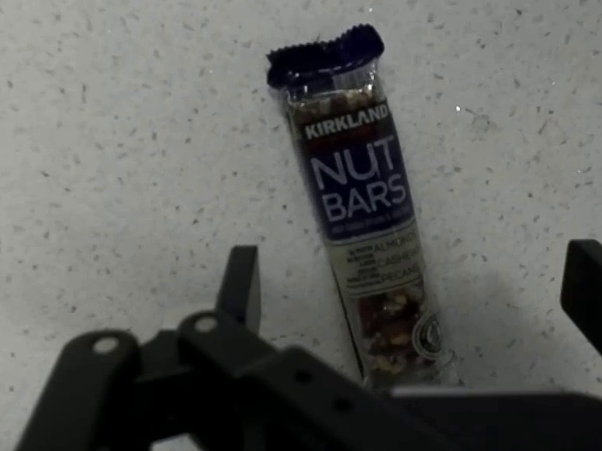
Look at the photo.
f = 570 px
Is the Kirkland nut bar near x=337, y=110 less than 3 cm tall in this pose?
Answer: Yes.
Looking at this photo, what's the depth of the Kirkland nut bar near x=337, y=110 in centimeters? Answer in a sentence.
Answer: The distance between the lens and the Kirkland nut bar near x=337, y=110 is 20 cm.
